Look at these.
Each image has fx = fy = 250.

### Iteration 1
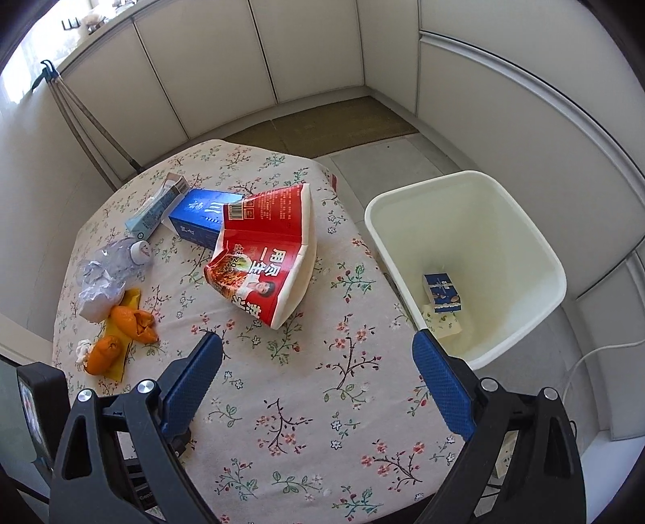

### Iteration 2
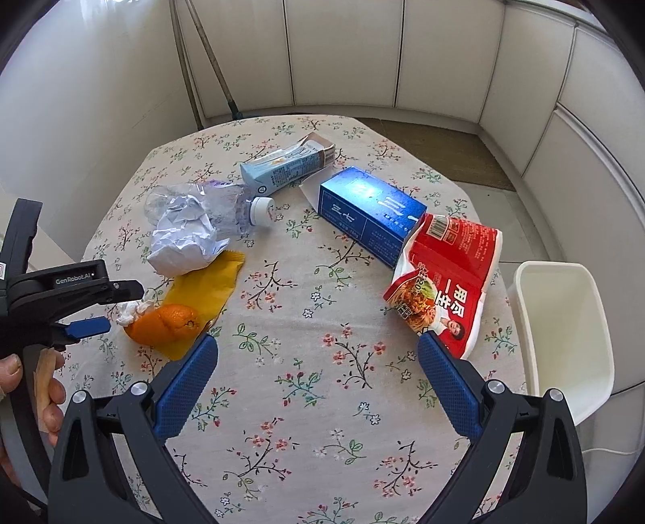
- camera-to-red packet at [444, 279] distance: 7.9 inches
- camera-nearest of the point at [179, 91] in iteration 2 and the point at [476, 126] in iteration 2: the point at [179, 91] in iteration 2
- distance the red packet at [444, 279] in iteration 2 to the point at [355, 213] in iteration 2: 4.1 inches
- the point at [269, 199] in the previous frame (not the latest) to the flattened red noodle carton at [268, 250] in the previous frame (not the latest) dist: 2.0 inches
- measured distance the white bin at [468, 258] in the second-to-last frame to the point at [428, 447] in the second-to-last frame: 13.9 inches
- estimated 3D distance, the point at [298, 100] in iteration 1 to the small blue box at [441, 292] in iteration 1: 37.1 inches
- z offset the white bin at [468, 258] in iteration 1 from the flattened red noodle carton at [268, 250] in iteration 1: 6.5 inches
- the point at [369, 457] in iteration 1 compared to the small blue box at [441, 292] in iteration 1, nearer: the point at [369, 457] in iteration 1
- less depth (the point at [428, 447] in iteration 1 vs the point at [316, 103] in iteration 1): the point at [428, 447] in iteration 1
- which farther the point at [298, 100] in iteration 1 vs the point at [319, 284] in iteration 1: the point at [298, 100] in iteration 1
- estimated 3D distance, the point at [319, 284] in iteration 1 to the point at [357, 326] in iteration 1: 2.3 inches
